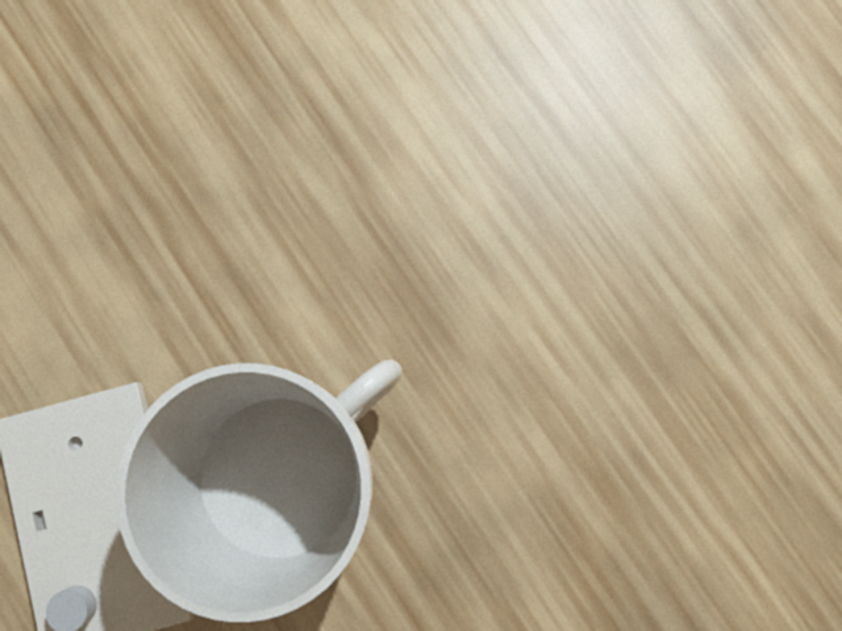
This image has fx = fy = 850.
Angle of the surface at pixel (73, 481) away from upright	90°
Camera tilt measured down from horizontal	83°
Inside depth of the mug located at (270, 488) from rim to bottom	8 centimetres
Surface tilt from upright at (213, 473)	90°
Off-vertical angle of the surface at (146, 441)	1°
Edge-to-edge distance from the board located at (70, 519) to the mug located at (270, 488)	1 centimetre
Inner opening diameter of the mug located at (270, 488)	9 centimetres
